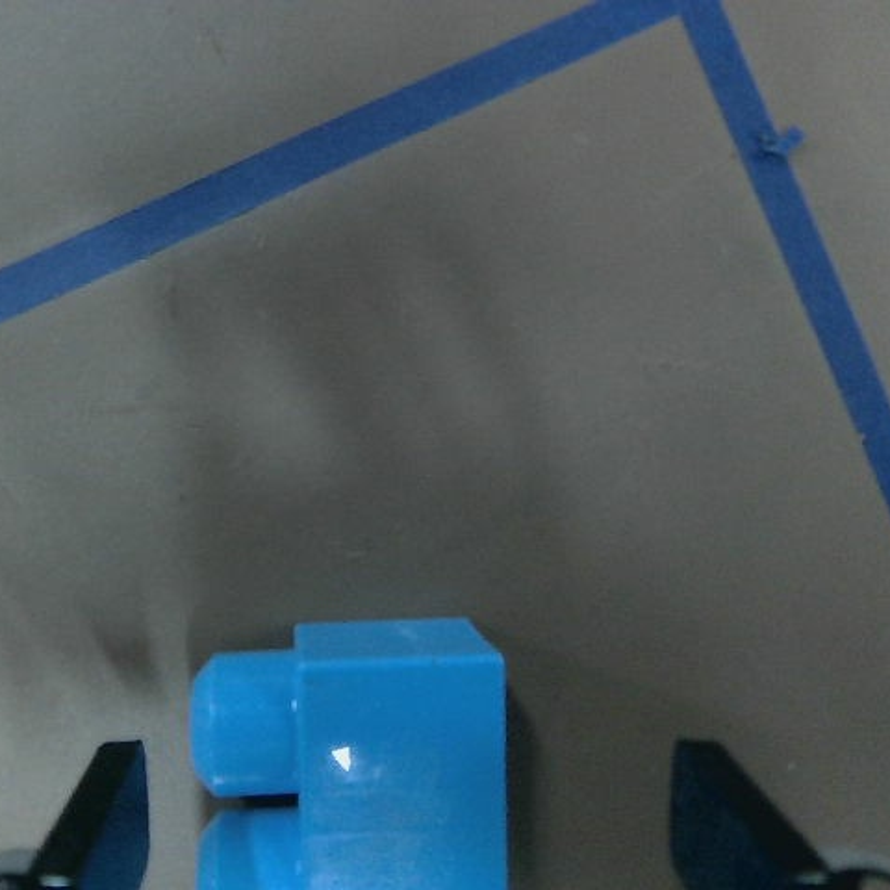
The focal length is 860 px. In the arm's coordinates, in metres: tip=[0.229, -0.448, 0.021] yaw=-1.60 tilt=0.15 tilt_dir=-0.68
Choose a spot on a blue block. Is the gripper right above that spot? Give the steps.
Blue block: pixel (373, 722)
Going straight down, the gripper lands at: (414, 756)
Offset right in the picture ≈ -0.008 m
Offset up in the picture ≈ 0.008 m
Picture right, in the arm's axes = (cos(yaw), sin(yaw)) = (cos(-1.60), sin(-1.60)) = (-0.029, -1.000)
Picture up, in the arm's axes = (-sin(yaw), cos(yaw)) = (1.000, -0.029)
Move = offset right × picture right + offset up × picture up = -0.008 × (-0.029, -1.000) + 0.008 × (1.000, -0.029) = (0.008, 0.008) m
Target = tip + move = (0.229, -0.448) + (0.008, 0.008) = (0.237, -0.440) m
Distance to move = √(0.008² + 0.008²) = 0.011 m
Lined up (within 0.02 m)? 0.011 < 0.02, so yes
